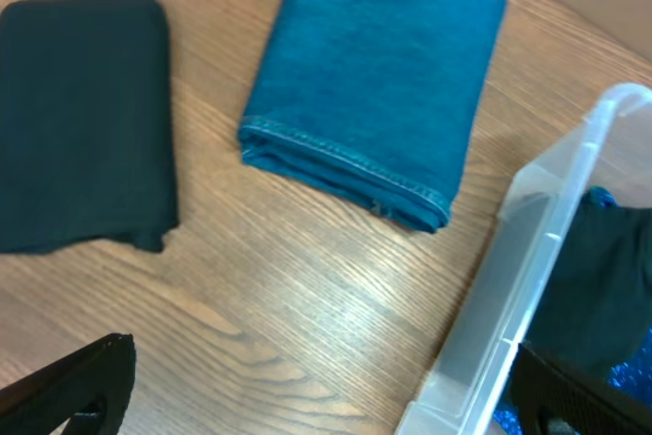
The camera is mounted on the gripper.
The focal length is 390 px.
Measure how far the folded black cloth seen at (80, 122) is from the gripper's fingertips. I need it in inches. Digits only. 13.1
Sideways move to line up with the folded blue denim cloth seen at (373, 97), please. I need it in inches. right: 1.9
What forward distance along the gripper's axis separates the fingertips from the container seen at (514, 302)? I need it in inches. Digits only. 5.4
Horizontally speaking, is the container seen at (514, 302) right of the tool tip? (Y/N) Y.
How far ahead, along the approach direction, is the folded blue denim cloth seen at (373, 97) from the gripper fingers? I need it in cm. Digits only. 30.1
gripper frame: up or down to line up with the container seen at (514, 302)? down
